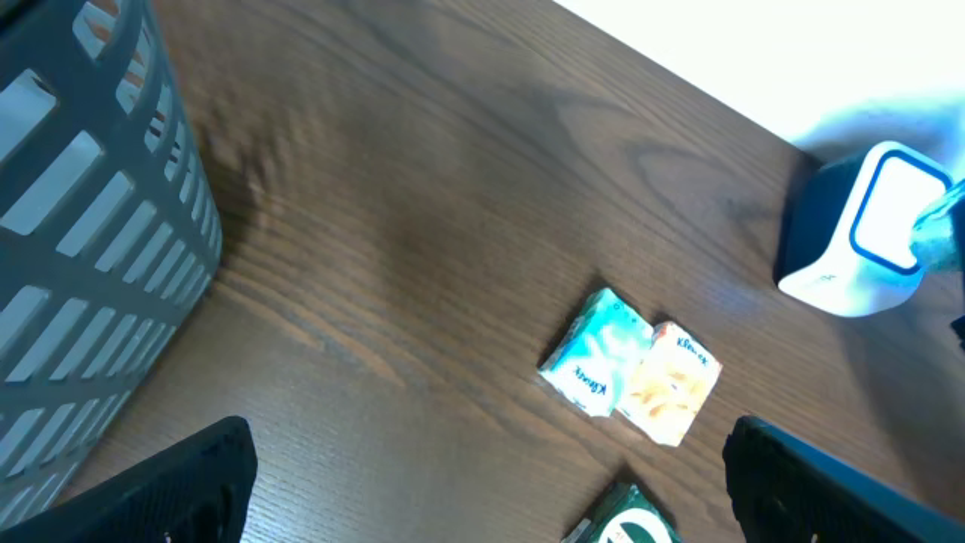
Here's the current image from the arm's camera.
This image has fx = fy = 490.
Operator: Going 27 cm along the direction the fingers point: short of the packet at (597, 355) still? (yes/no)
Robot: No
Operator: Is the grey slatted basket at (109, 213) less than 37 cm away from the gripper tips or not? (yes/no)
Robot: Yes
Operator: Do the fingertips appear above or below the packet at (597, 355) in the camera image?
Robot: Below
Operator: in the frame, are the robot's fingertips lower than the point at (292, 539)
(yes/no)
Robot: No
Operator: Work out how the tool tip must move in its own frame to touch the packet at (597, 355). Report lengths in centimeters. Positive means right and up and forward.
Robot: [+8, -12, +20]
